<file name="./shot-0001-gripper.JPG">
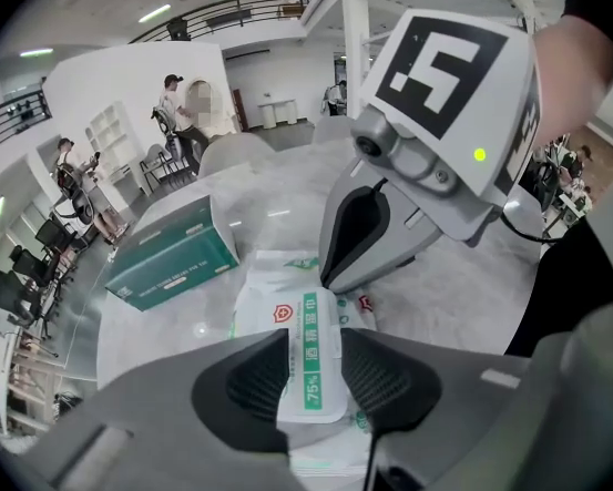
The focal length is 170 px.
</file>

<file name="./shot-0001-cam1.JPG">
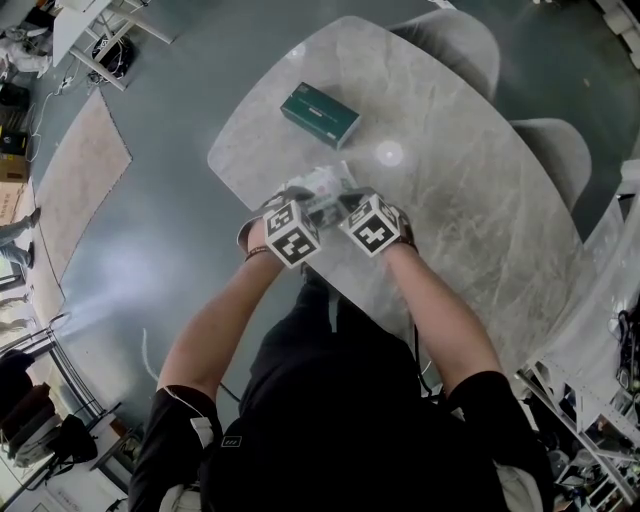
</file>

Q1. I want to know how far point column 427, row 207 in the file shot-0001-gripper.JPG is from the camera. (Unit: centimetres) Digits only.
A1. 8.4

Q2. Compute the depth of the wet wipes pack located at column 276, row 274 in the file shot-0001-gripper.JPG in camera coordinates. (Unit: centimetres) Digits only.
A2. 16.3

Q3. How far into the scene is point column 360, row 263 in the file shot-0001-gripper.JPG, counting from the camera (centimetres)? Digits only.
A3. 12.3

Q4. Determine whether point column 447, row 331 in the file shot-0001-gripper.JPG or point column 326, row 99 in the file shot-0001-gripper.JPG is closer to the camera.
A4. point column 447, row 331 in the file shot-0001-gripper.JPG

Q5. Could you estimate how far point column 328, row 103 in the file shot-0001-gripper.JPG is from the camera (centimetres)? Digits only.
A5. 370.3

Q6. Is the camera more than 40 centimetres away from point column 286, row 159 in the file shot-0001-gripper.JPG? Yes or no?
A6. Yes.

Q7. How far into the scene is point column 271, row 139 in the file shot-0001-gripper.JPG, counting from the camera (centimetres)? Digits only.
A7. 351.0

